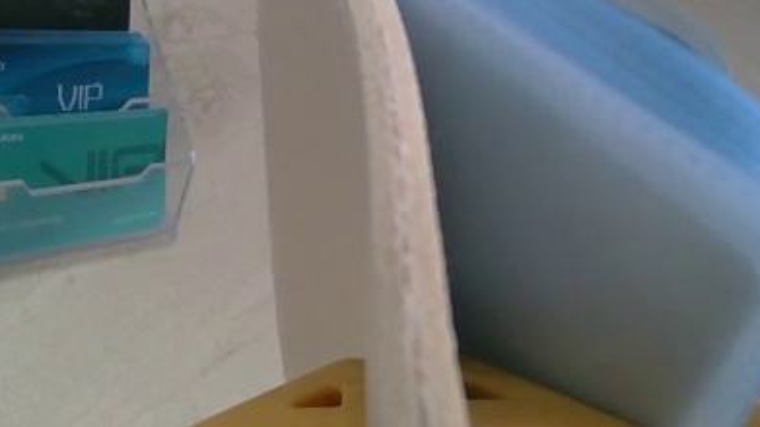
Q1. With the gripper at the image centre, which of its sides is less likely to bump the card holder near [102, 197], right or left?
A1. right

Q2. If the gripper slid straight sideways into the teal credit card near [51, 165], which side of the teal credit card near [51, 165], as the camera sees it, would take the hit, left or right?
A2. right

